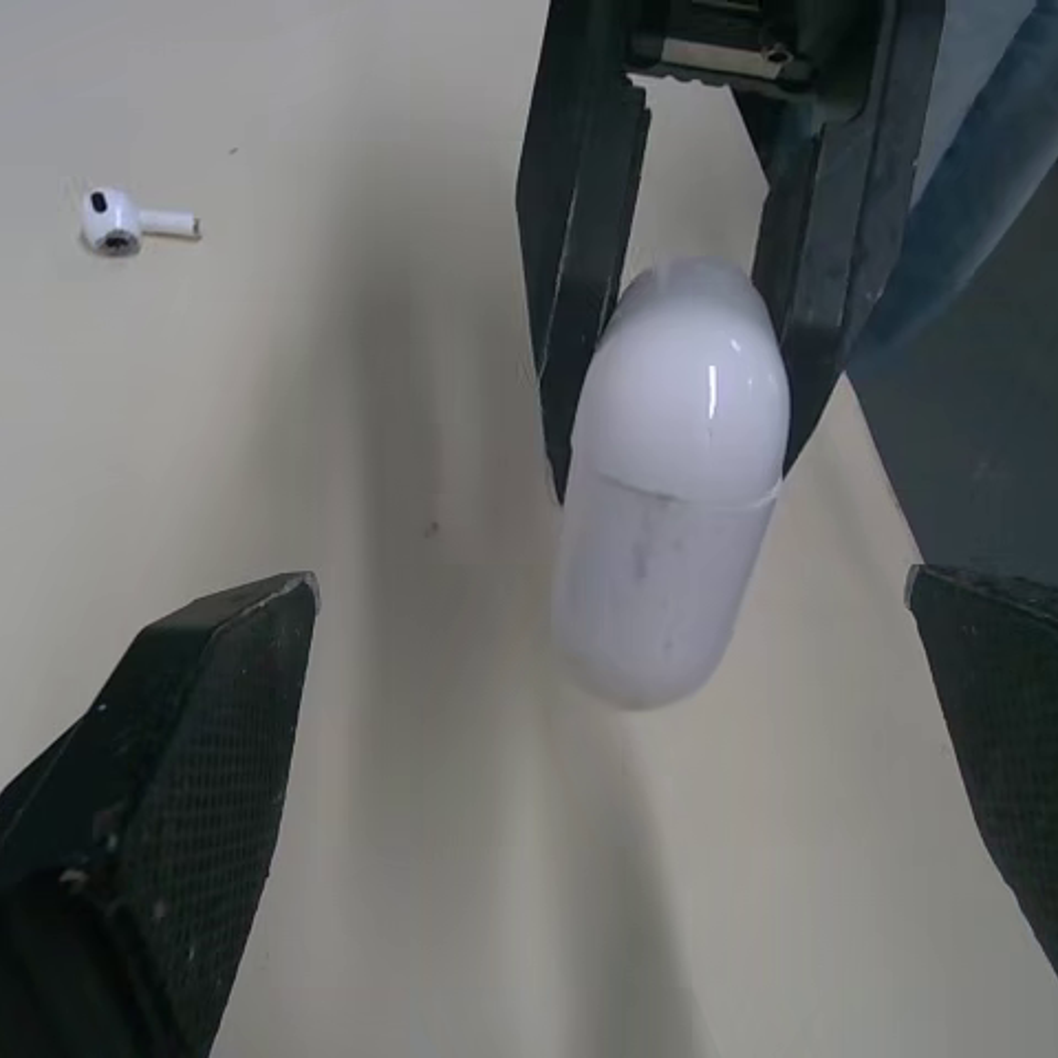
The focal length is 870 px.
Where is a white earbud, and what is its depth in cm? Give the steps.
Location: (113, 221)
Edge pixels: (82, 221), (197, 221)
Size in pixels = 197 - 82 = 115 px
Real size: about 3.0 cm
Distance from the camera = focal length * real size / size in pixels = 870 * 3.0 / 115 = 22.7 cm
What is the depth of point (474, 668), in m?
0.177
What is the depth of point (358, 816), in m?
0.152
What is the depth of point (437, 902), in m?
0.146
